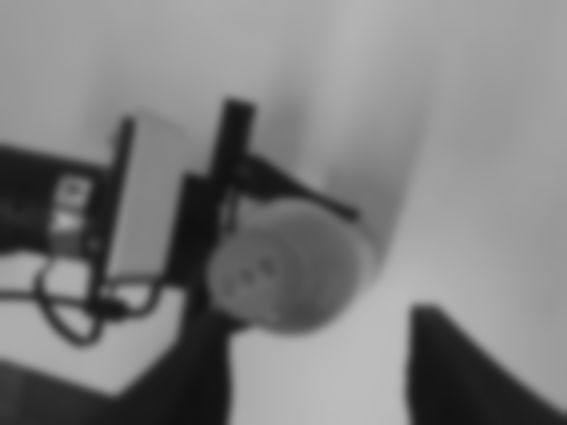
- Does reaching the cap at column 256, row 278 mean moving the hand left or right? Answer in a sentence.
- For the cap at column 256, row 278, it's left.
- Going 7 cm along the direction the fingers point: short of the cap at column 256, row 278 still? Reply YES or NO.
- NO.
